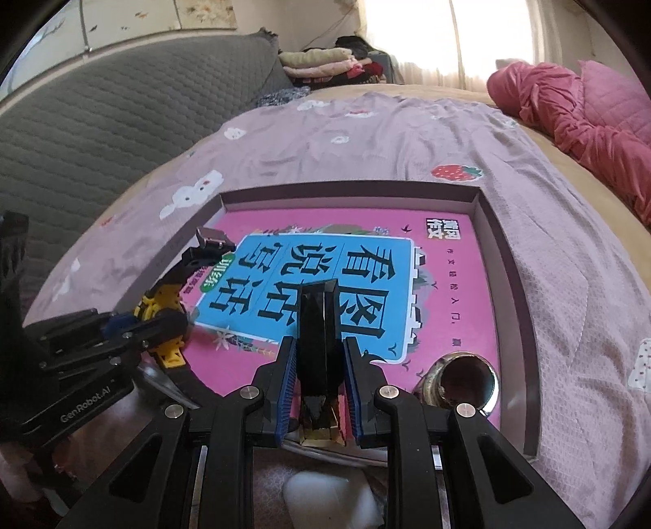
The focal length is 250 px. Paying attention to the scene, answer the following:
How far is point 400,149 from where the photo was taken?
1.162 ft

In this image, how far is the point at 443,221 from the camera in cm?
21.2

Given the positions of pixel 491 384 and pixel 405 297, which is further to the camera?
pixel 405 297

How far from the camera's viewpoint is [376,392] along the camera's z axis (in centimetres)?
7.6

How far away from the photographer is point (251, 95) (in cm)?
106.0

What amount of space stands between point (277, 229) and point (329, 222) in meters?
0.06

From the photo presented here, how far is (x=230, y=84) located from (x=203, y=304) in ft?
4.19

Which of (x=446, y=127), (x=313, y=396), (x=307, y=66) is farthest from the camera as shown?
(x=307, y=66)

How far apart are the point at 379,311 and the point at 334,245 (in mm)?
79

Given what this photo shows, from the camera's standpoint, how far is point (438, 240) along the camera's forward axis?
0.20 metres

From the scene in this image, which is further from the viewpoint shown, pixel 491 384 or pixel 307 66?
pixel 307 66

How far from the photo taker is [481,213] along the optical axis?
0.19m

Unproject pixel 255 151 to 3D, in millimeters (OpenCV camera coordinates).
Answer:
(-140, -269, 471)

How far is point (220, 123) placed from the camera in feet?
3.01

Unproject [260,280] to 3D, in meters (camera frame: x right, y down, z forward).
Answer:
(-0.050, 0.002, 0.202)

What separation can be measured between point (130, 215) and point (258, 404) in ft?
1.66

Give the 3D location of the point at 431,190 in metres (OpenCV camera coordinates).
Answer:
(0.107, -0.086, 0.217)

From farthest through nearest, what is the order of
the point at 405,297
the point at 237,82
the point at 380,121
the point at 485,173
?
the point at 237,82 > the point at 380,121 > the point at 485,173 > the point at 405,297

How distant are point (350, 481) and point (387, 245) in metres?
0.17

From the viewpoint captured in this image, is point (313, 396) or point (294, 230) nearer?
point (313, 396)

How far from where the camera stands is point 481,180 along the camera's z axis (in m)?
0.26

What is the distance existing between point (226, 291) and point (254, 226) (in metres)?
0.09

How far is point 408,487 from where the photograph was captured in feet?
0.13
